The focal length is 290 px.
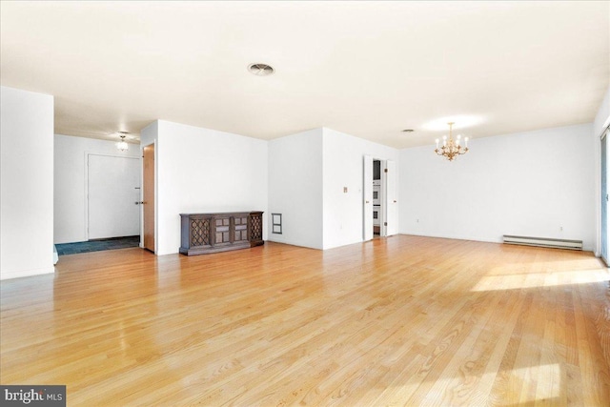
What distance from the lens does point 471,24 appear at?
2439mm

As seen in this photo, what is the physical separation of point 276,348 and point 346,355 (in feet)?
1.62

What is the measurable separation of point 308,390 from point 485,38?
126 inches

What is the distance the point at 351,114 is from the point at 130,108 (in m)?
3.69

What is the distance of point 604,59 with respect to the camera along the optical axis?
3.08 m

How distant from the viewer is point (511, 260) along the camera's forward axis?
4988 millimetres

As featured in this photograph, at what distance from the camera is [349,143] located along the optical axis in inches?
270

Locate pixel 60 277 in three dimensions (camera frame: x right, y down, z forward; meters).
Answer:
(-3.30, 1.00, 3.91)

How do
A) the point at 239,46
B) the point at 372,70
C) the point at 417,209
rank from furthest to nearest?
the point at 417,209
the point at 372,70
the point at 239,46

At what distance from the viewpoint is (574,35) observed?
261 cm

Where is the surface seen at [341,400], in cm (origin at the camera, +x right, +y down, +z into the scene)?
(19, 104, 153)

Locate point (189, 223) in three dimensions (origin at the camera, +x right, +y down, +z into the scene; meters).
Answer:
(-2.20, 0.38, 5.51)

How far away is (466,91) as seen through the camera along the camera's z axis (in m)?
4.00

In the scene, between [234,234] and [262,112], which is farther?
[234,234]

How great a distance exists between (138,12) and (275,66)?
1.36 m

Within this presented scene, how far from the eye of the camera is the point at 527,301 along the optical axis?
9.93ft

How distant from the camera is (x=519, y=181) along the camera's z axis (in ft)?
21.9

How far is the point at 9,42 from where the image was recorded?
2.71 meters

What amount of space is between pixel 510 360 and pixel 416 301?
3.70 ft

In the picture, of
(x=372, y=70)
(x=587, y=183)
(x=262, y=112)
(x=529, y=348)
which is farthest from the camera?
(x=587, y=183)

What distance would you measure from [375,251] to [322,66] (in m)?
3.86

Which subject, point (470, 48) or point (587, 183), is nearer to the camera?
point (470, 48)
